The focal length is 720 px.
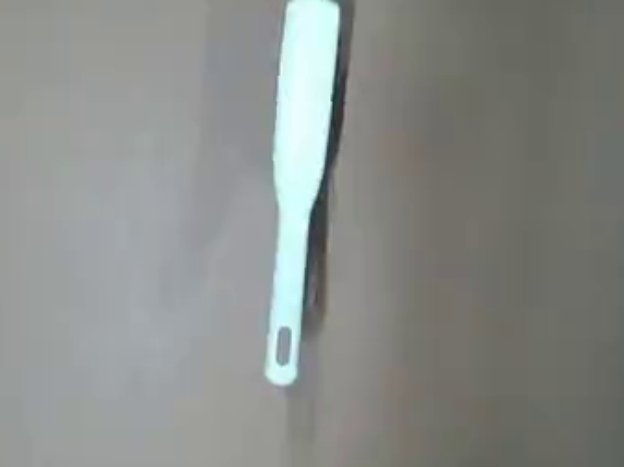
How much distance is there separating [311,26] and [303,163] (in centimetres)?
9.6

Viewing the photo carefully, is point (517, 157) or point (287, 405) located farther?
point (287, 405)

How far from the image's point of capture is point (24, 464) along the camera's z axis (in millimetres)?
620

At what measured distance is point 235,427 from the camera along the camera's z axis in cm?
61.5

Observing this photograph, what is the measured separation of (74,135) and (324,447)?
33.5 centimetres

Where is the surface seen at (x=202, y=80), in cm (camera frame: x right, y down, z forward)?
(-8.6, -11.9, 56.2)

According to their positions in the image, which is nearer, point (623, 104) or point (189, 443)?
point (623, 104)

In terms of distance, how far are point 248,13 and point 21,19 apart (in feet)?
0.577

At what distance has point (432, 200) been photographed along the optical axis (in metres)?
0.580

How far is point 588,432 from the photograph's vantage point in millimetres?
617

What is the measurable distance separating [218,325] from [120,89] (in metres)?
0.207

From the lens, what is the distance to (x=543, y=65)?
22.12 inches

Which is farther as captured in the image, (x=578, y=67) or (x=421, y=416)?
(x=421, y=416)

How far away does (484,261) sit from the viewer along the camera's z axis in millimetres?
589

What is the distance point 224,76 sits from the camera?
22.11 inches

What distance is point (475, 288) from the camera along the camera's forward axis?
0.593 metres

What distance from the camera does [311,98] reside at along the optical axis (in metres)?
0.519

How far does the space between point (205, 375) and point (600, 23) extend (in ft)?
1.389

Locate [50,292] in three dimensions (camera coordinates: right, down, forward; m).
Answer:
(-0.219, 0.050, 0.592)

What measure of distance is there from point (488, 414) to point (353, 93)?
29.4 cm

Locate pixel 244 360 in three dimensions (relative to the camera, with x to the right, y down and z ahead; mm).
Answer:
(-57, 108, 604)
